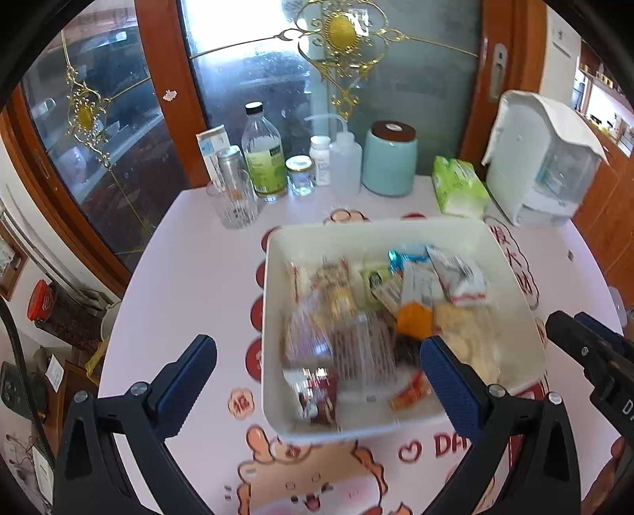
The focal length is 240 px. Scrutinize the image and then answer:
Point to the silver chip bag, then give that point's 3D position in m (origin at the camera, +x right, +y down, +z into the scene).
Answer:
(455, 273), at (0.184, 0.007, 0.282)

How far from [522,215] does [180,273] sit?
2.302 feet

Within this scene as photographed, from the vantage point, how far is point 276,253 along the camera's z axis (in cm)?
31.1

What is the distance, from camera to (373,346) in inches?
9.91

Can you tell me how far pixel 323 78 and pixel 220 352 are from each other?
515 millimetres

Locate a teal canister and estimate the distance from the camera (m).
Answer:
[390, 158], 0.399 m

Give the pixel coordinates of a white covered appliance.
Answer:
(543, 158)

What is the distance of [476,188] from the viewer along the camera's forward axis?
0.380 m

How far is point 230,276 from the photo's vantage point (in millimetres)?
379

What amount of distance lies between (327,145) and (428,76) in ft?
0.925

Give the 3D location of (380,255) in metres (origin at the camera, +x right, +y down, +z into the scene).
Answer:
(0.097, -0.019, 0.353)

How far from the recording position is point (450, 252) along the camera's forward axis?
356 mm

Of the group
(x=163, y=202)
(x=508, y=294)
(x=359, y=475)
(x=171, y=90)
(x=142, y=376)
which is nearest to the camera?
(x=359, y=475)

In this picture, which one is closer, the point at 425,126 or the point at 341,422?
the point at 341,422

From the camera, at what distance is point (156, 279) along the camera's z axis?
15.26 inches

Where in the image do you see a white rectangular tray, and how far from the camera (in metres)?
(511, 277), 0.244 metres

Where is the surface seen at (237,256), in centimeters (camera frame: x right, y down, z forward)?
(-13.3, -2.1, 40.4)

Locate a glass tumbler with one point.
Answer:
(233, 202)

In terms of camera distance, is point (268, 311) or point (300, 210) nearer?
point (268, 311)

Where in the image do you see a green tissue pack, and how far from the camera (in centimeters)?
(457, 186), 38.8 centimeters

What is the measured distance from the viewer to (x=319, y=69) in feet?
1.162

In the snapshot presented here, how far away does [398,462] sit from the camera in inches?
8.06

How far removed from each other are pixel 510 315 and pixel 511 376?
84 mm
